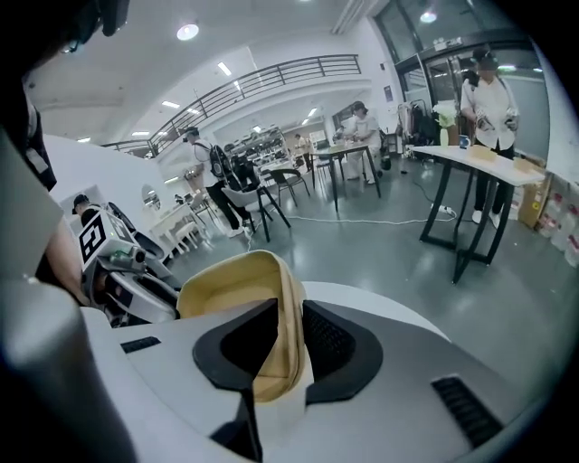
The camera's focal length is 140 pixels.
The surface at (322, 165) and the surface at (279, 178) are 3.4 feet apart.
The surface at (327, 219) and the surface at (312, 222) are 0.6 feet apart.
The surface at (364, 239) and the surface at (185, 154) are 18.6 feet apart.
The surface at (364, 239) and the surface at (389, 297) differ in depth, and the closer of them is the surface at (389, 297).
Of the surface at (322, 165) and the surface at (327, 219), nearest the camera position is the surface at (327, 219).
Between the surface at (312, 222) and the surface at (185, 154), the one lying at greater depth is the surface at (185, 154).
From where the picture was taken, the surface at (279, 178) is about 7.1 feet away.
